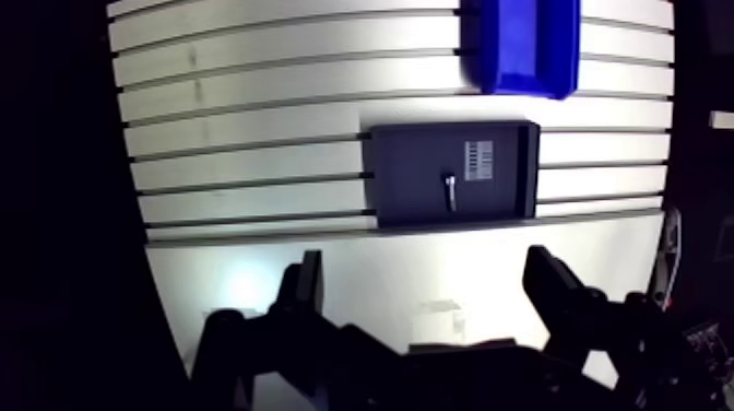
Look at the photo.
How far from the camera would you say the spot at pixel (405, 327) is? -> Roughly 59.4 cm.
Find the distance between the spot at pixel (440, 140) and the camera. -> It's roughly 50.5 cm from the lens.
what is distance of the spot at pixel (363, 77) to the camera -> Somewhere near 48.8 cm.
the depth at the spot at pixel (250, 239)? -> Somewhere near 55.8 cm.
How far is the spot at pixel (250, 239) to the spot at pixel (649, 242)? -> About 60.7 cm, straight-line.
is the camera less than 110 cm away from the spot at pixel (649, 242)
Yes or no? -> yes
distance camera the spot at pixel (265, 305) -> Close to 58.7 cm.
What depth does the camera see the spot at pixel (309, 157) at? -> Close to 52.3 cm.
